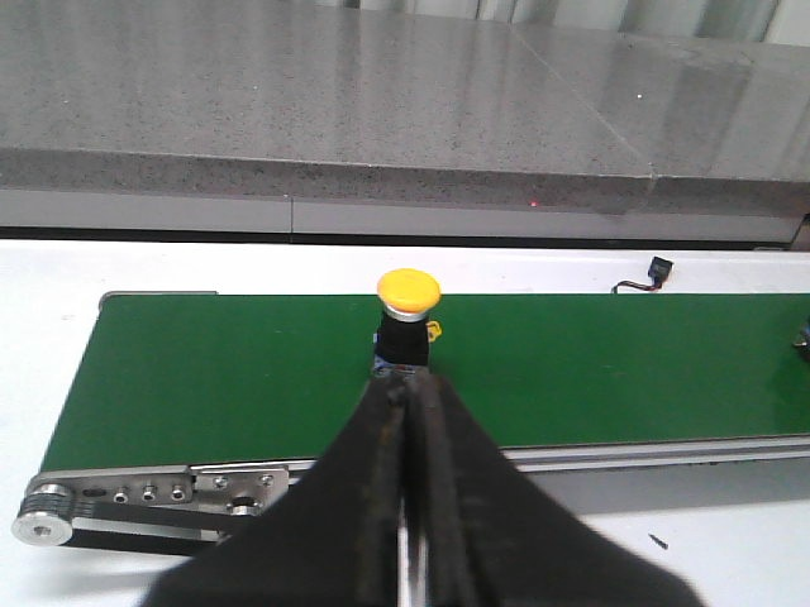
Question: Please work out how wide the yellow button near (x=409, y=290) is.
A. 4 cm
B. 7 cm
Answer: A

